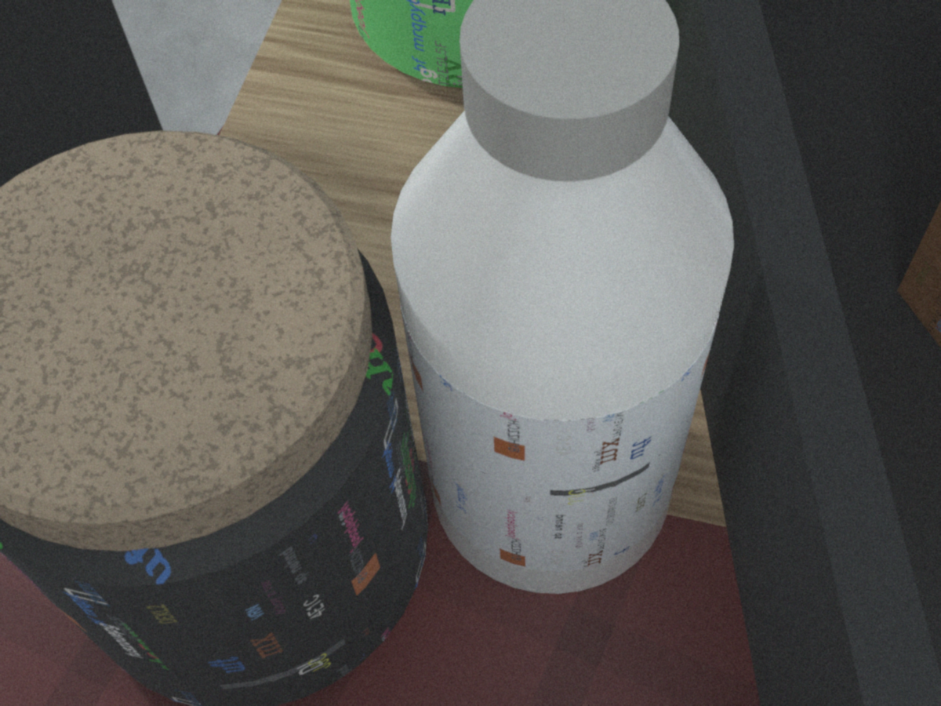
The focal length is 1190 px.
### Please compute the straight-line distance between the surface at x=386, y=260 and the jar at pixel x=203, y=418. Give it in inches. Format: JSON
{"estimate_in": 5.8}

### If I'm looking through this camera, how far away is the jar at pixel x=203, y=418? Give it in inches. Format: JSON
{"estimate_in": 7.2}

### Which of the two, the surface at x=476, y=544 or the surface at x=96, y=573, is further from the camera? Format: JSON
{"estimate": "surface at x=476, y=544"}

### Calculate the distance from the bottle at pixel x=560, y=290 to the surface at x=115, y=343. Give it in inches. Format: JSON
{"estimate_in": 2.8}

